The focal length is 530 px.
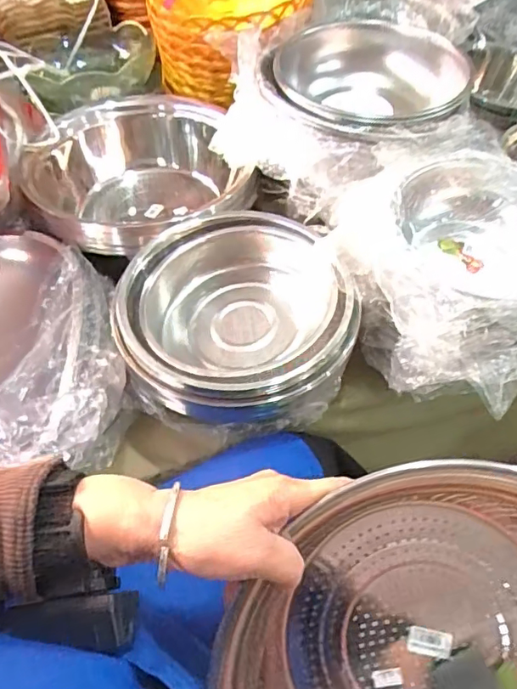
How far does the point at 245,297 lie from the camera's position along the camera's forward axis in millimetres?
669

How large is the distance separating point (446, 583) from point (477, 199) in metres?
0.481

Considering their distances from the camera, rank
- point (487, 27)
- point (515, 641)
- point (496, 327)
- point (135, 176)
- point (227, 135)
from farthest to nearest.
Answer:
point (487, 27), point (135, 176), point (227, 135), point (496, 327), point (515, 641)

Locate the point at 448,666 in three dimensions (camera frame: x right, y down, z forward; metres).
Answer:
(0.145, 0.245, 0.402)

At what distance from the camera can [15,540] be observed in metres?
0.286

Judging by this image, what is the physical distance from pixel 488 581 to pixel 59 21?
1.130 metres

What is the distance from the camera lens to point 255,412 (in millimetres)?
539

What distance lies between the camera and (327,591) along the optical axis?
41.5 cm

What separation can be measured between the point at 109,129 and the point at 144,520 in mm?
772

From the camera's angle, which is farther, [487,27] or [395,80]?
[487,27]

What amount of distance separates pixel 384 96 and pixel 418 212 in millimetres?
269

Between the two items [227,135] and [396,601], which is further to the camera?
[227,135]

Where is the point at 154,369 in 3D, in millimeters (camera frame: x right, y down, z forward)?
(-107, 25, 540)

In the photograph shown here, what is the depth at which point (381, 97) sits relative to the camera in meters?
0.812

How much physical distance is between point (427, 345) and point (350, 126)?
1.039 feet

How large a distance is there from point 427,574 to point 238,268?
417mm

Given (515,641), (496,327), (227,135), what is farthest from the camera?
(227,135)

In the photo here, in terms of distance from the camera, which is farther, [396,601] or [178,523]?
[396,601]

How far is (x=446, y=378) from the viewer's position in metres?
0.552

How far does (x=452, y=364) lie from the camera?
56.9 centimetres

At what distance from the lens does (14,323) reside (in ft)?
2.117

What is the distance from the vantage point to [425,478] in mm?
332

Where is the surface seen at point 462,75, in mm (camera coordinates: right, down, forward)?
(300, -396, 776)
